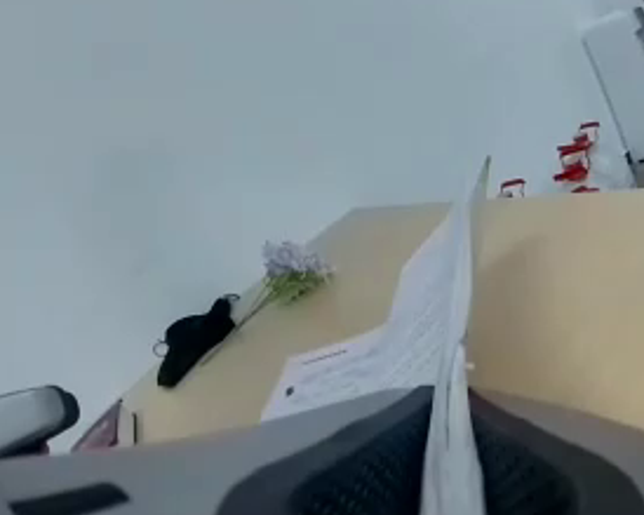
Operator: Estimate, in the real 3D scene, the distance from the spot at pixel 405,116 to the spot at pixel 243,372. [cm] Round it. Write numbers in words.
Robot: ninety-five centimetres
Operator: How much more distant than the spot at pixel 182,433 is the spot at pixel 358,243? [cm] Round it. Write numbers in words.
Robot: twenty-four centimetres
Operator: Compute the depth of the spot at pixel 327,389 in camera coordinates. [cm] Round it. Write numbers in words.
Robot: thirty-four centimetres
